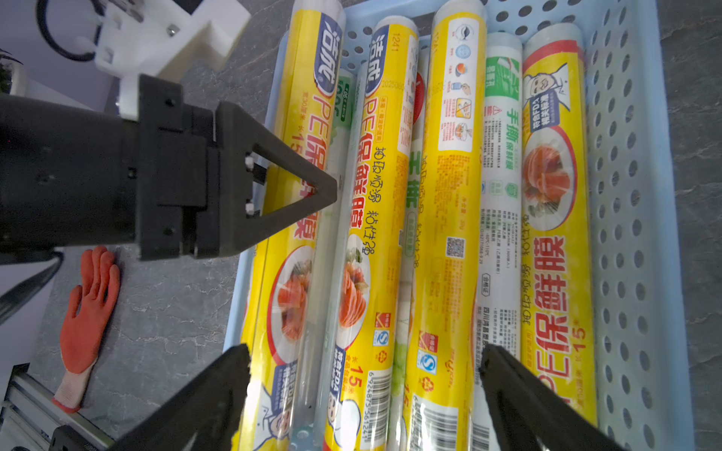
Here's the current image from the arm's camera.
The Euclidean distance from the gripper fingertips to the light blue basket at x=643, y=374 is 13 centimeters.
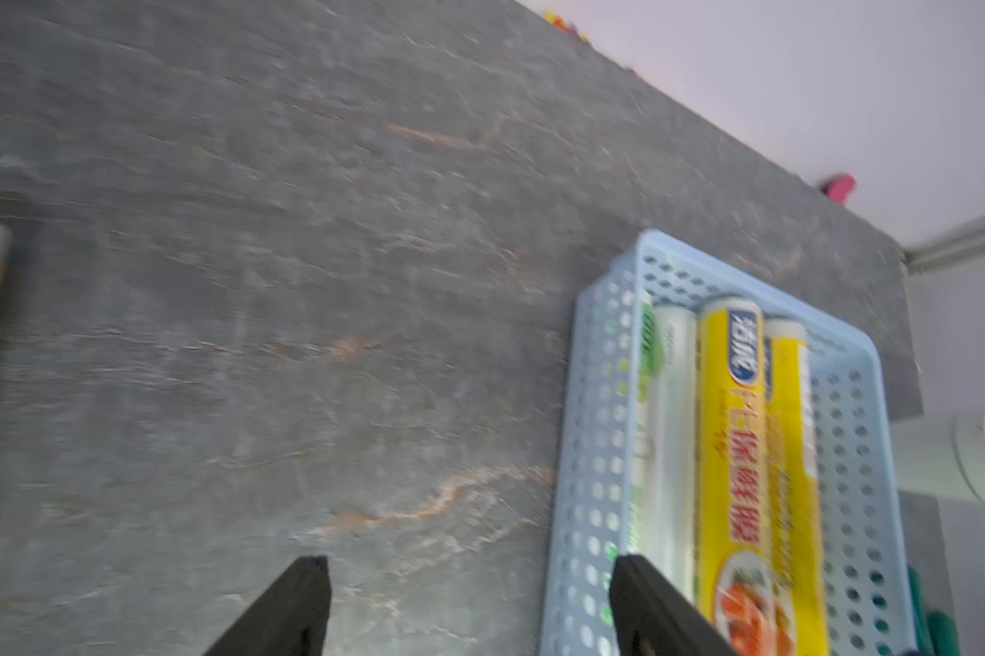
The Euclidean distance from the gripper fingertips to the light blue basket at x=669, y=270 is 27 centimeters.
